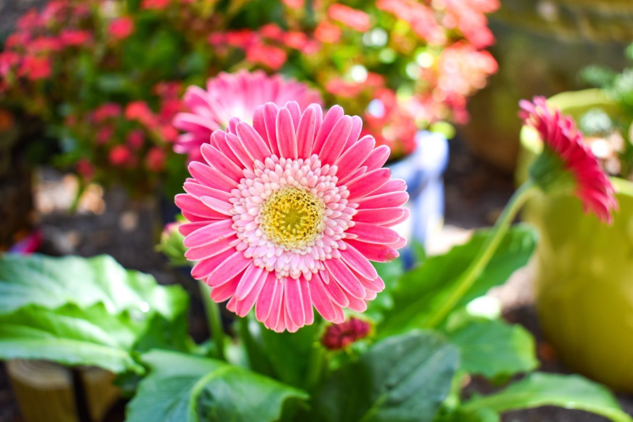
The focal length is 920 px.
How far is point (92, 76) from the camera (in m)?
0.56
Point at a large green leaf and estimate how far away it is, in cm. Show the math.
Pixel: (446, 273)
Opposite edges: (377, 331), (535, 233)
Apparent span = sqrt((535 - 377)^2 + (331 - 233)^2) = 186 px
True span ≈ 8.9 cm
Depth = focal length * true span / apparent span = 920 * 8.9 / 186 = 44.0 cm
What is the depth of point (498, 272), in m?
0.44
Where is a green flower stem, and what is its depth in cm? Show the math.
Pixel: (485, 252)
Opposite edges: (434, 327), (531, 181)
Apparent span = sqrt((531 - 434)^2 + (327 - 181)^2) = 175 px
True span ≈ 7.7 cm
Depth = focal length * true span / apparent span = 920 * 7.7 / 175 = 40.5 cm
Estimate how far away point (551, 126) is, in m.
0.35
